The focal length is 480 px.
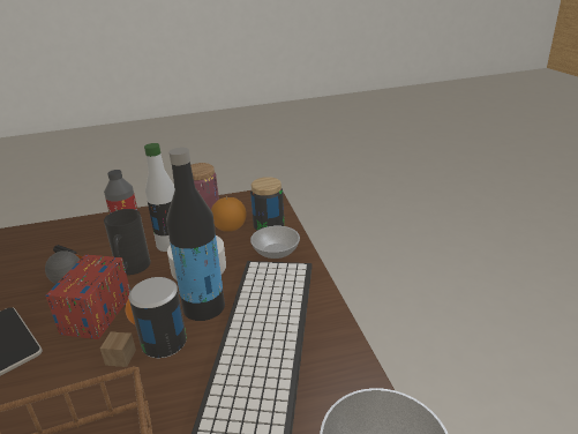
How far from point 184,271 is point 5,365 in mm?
314

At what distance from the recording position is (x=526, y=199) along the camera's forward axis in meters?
2.462

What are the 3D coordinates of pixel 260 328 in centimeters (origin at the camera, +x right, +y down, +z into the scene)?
(-4.8, 18.2, 79.2)

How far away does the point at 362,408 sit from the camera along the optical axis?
63.1cm

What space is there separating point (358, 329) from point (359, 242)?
54.46 inches

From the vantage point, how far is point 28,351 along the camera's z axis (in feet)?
2.544

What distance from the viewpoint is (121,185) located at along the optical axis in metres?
1.064

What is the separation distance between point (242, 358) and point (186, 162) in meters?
0.309

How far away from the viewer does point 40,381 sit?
731 millimetres

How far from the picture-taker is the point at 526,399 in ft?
4.690

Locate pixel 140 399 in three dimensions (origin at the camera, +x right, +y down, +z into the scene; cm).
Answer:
(-18.7, 22.9, 60.3)

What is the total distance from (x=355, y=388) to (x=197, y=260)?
30.9 cm

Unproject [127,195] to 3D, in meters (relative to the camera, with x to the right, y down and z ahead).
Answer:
(-0.363, -0.048, 1.071)

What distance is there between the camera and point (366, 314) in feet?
5.791

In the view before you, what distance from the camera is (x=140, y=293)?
732 millimetres

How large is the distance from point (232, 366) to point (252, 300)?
15.2 centimetres

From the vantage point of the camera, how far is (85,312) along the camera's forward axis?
776 mm
